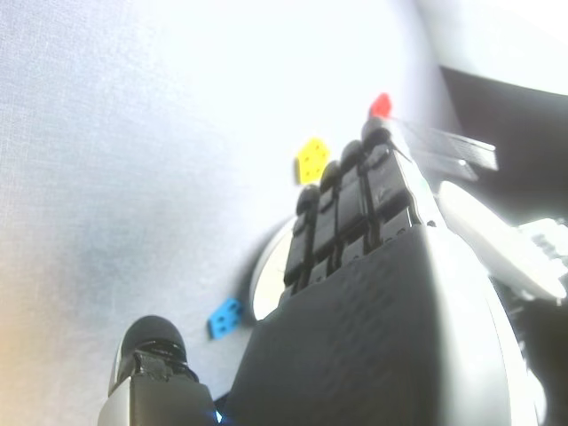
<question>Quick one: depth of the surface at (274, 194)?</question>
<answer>0.333 m</answer>
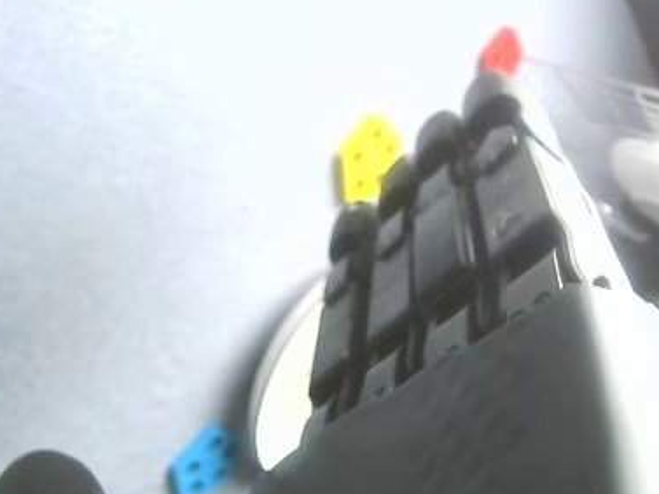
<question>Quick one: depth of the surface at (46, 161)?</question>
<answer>0.228 m</answer>
